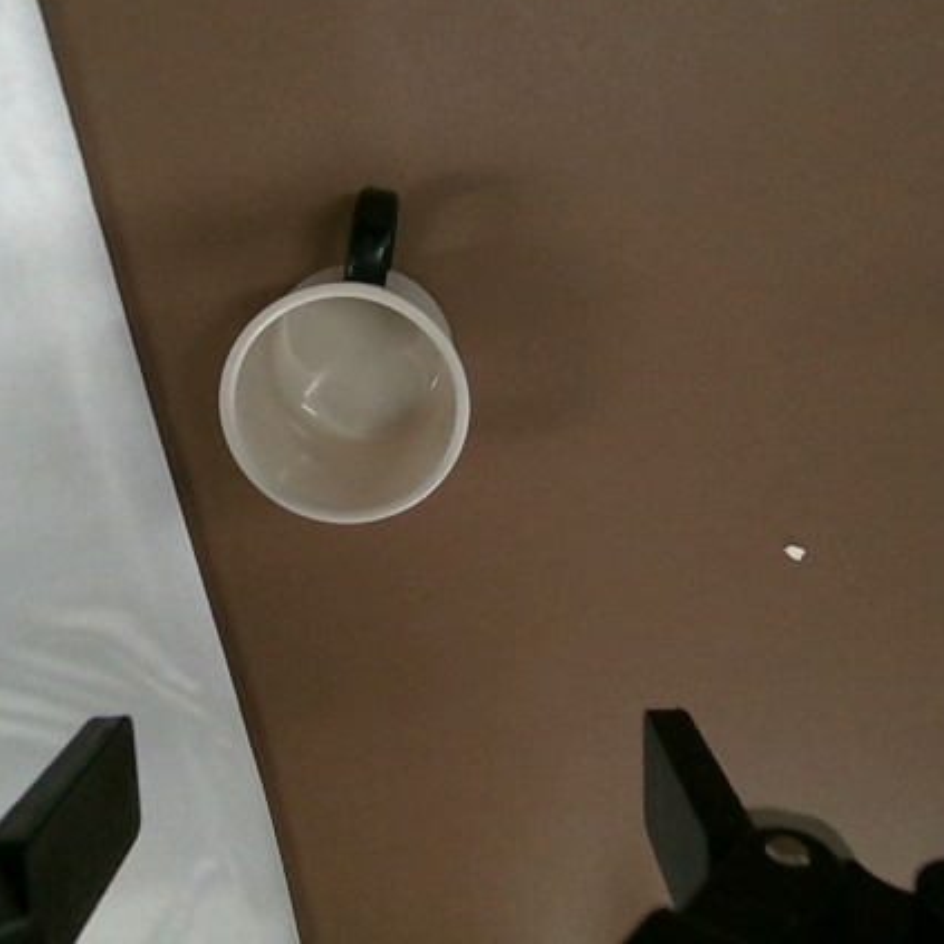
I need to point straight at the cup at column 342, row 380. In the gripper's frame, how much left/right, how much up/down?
0.038 m to the left / 0.045 m up
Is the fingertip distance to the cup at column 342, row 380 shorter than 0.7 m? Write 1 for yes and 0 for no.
1
